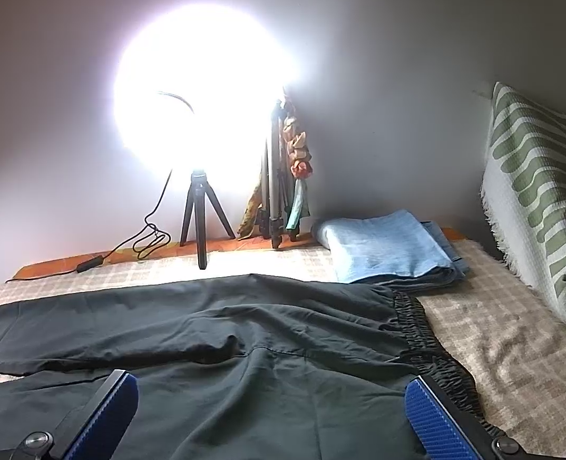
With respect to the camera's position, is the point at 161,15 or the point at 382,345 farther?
the point at 161,15

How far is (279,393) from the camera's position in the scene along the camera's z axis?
0.982ft

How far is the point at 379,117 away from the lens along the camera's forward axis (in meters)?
0.678

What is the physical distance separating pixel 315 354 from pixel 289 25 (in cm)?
59.4

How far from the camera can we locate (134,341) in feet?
1.142

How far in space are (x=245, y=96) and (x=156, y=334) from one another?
0.429m

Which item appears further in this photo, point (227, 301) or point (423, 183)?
point (423, 183)

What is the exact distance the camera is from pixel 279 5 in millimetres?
537

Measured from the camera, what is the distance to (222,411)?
0.267 meters

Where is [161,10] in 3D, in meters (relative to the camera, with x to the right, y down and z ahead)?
(-0.208, -0.404, 0.461)

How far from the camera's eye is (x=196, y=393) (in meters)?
0.297

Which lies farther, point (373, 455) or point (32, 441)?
point (373, 455)

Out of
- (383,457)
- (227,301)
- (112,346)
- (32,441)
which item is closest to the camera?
(32,441)

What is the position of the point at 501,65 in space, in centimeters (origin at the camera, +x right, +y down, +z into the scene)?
(55.9, -44.8, 62.3)

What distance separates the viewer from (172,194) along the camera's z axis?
648 mm

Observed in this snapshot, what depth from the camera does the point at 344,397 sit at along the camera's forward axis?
0.968 ft

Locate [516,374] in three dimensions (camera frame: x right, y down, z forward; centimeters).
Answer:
(33.3, 18.7, 33.9)

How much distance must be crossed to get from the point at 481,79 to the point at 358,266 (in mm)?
590

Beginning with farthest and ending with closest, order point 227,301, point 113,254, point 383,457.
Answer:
point 113,254, point 227,301, point 383,457

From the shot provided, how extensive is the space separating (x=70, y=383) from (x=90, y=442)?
30.1 cm

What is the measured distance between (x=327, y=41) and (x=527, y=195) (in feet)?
1.802

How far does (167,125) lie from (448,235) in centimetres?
68.9

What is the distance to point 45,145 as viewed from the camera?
1.753 feet
